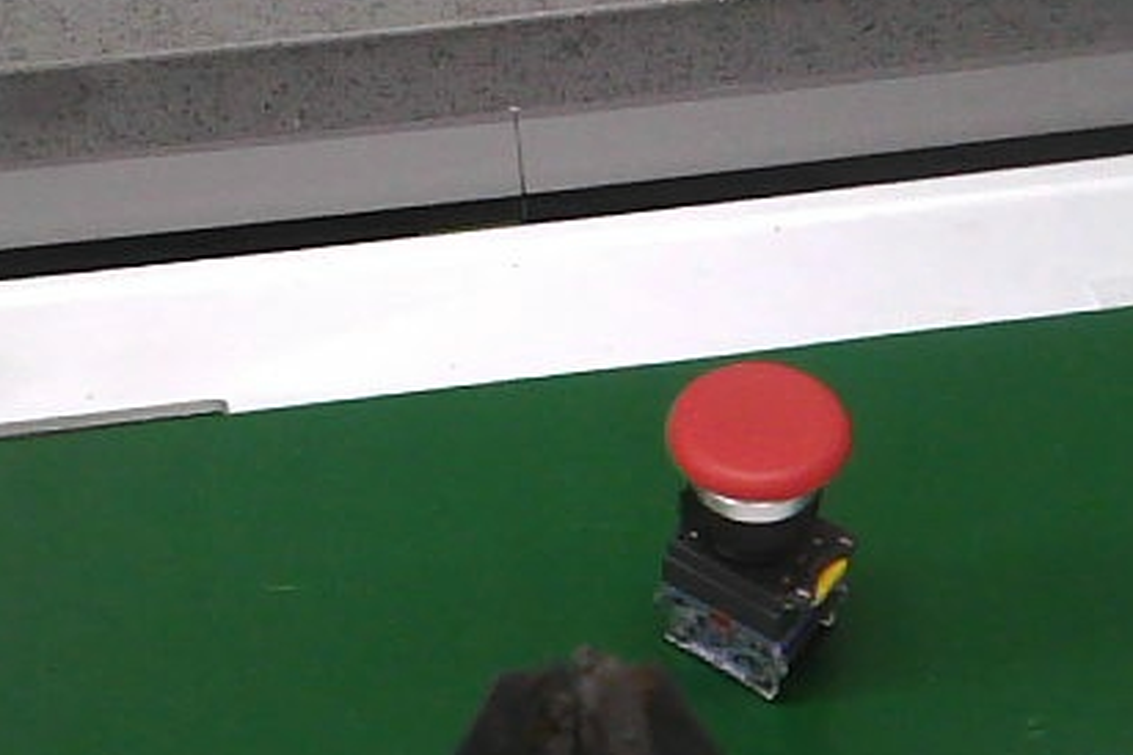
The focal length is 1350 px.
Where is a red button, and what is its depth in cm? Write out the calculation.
Position in the image: (759, 428)
Opposite edges: (668, 431), (850, 431)
Span in pixels = 850 - 668 = 182 px
Physical span ~ 3.8 cm
Depth = focal length * physical span / span in pixels = 1350 * 3.8 / 182 = 28.2 cm
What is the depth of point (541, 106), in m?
0.528
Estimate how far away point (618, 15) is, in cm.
49.9
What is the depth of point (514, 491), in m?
0.376
